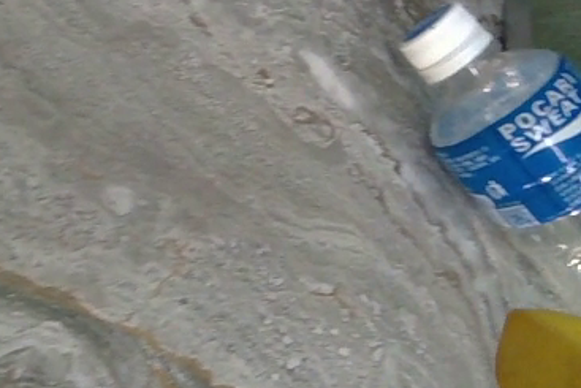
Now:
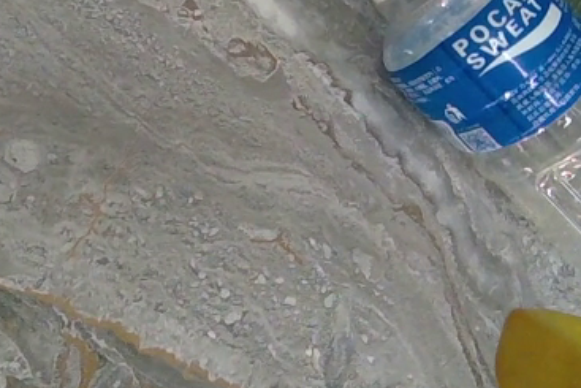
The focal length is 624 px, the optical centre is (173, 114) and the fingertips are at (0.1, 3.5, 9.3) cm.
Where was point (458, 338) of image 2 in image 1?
out of view
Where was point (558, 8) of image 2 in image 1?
out of view
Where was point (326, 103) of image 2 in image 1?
[378, 171]
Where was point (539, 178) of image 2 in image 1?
[571, 255]
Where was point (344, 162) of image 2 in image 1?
[392, 227]
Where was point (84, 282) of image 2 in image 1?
[167, 319]
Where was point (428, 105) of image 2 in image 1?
[472, 180]
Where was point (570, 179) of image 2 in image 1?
out of view
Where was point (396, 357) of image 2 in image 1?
out of view
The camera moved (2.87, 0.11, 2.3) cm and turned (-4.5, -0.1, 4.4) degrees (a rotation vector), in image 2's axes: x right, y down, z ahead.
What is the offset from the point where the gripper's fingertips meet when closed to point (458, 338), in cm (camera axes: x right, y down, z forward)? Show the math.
In image 1: out of view, so can't triangulate
Estimated depth ≈ 22.9 cm
Right of the camera ≈ 10.6 cm
Down from the camera ≈ 8.3 cm
From the fingertips = (right, down, depth) - fingertips = (10.6, 8.3, 22.9) - (0.1, 3.5, 9.3) = (10.5, 4.8, 13.6) cm
Would the fingertips close on that exact spot? no
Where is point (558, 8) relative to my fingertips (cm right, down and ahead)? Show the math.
In image 1: out of view, so can't triangulate
Estimated depth ≈ 21.3 cm
Right of the camera ≈ 13.3 cm
Down from the camera ≈ -3.7 cm
From the fingertips = (right, down, depth) - fingertips = (13.3, -3.7, 21.3) - (0.1, 3.5, 9.3) = (13.2, -7.2, 12.0) cm
Would the fingertips close on that exact spot? no
